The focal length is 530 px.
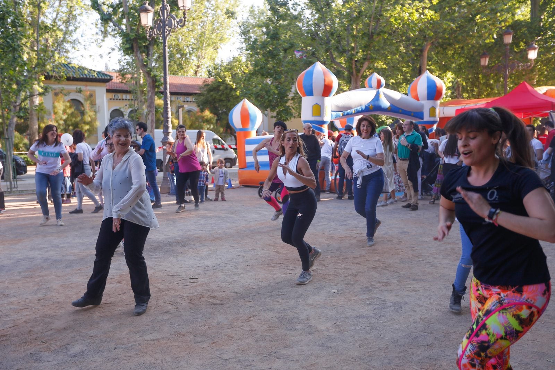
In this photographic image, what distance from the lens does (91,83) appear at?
41.2 m

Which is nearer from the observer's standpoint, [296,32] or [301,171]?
[301,171]

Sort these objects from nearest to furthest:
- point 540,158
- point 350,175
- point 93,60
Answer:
1. point 350,175
2. point 540,158
3. point 93,60

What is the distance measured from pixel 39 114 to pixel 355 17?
22.3 m

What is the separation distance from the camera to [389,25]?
21625mm

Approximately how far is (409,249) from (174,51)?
3460 centimetres

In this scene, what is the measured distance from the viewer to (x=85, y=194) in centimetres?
1099

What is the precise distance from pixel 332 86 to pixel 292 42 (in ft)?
35.8

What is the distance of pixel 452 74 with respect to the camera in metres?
29.3

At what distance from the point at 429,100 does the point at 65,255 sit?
1376 centimetres

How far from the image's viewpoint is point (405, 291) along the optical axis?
527 cm

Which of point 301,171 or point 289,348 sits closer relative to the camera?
point 289,348

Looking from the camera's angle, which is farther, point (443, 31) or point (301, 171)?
point (443, 31)

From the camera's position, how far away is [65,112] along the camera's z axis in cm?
3681

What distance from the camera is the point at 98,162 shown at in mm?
14367

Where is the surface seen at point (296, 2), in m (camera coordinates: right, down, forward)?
(0.87, -8.43, 24.75)

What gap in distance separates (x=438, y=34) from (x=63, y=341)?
76.7 ft

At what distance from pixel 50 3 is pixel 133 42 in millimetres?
10101

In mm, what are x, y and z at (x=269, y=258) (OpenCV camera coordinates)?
(-99, 931, 6801)

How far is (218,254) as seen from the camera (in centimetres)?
708

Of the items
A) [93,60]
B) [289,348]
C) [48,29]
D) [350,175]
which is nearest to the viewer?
[289,348]

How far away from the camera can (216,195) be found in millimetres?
13242

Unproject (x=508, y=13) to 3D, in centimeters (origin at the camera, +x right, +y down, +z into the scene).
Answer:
(1080, -802, 2498)
